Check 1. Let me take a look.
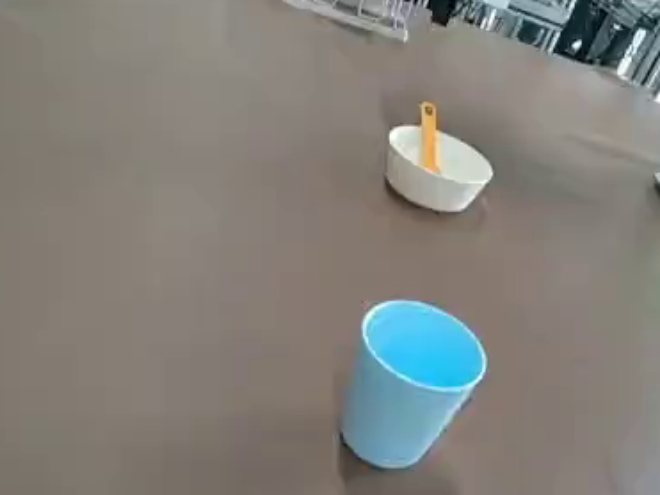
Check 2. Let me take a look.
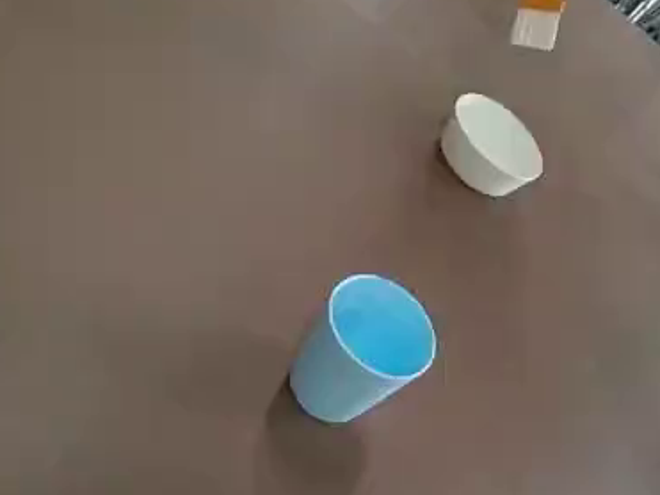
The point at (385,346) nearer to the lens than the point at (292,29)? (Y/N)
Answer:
Y.
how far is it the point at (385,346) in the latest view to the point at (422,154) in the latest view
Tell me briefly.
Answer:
Close to 31.7 centimeters.
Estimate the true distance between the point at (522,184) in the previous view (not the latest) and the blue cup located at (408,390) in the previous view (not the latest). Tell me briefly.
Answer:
Roughly 56.0 centimeters in a straight line.
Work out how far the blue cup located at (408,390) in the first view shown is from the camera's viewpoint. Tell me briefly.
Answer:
Looks like 36.5 centimeters.
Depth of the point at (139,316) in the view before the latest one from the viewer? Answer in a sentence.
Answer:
The point at (139,316) in the view before the latest one sits about 47.9 centimeters away.
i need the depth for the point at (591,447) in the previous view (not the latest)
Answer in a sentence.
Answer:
Its depth is about 48.2 centimeters.
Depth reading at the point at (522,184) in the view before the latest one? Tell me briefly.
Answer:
Somewhere near 86.4 centimeters.
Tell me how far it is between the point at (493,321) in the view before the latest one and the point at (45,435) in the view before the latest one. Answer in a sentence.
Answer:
That's roughly 36.3 centimeters.
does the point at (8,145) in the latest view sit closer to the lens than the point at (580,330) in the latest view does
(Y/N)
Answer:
Y.
